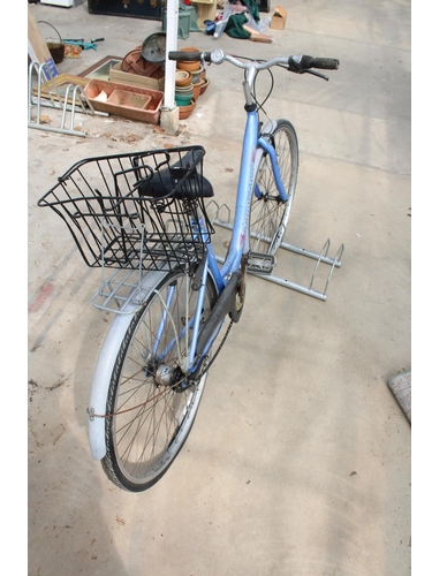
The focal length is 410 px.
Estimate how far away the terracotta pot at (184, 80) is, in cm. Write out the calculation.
Edge pixels: (183, 70), (183, 87)
Real size ~ 15.9 cm
Size in the image = 87 - 70 = 17 px
Depth = focal length * real size / size in the image = 410 * 15.9 / 17 = 383.5 cm
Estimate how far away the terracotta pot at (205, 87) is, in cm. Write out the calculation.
Edge pixels: (207, 79), (200, 94)
Real size ~ 18.4 cm
Size in the image = sqrt((207 - 200)**2 + (94 - 79)**2) = 17 px
Depth = focal length * real size / size in the image = 410 * 18.4 / 17 = 443.8 cm
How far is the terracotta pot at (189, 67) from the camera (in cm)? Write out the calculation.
Edge pixels: (176, 66), (201, 66)
Real size ~ 24.9 cm
Size in the image = 201 - 176 = 25 px
Depth = focal length * real size / size in the image = 410 * 24.9 / 25 = 408.4 cm
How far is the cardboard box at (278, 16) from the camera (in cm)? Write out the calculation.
Edge pixels: (279, 6), (275, 29)
Real size ~ 37.2 cm
Size in the image = sqrt((279 - 275)**2 + (29 - 6)**2) = 23 px
Depth = focal length * real size / size in the image = 410 * 37.2 / 23 = 663.1 cm
